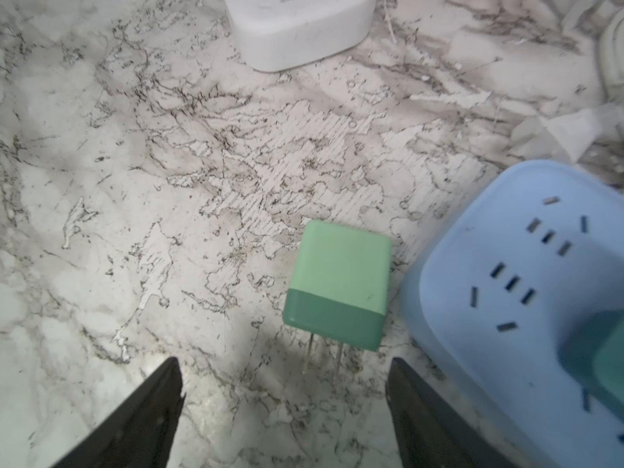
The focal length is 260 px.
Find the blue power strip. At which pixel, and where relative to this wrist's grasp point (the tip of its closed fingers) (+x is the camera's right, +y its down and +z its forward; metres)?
(510, 263), offset (0.087, -0.037, 0.016)

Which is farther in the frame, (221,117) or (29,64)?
(29,64)

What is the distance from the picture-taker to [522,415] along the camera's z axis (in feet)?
0.331

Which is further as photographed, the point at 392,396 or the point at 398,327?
the point at 398,327

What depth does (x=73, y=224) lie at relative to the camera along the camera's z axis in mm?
151

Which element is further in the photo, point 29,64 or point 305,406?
point 29,64

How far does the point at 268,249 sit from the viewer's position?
0.146m

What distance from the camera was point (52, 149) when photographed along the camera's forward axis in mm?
169

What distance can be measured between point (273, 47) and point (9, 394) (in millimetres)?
237

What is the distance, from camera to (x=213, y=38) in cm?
19.9

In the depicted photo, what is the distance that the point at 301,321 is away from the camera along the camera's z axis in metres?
0.110

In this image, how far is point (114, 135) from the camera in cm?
17.2

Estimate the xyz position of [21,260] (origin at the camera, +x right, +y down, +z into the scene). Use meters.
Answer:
(-0.177, 0.015, 0.143)

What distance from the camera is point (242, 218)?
15.2 cm

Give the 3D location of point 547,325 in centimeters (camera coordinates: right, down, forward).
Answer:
(8.6, 3.1, 10.6)

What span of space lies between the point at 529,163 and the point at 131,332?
0.210 m

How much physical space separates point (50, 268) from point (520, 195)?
248mm

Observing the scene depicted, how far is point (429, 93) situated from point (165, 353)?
21.6cm
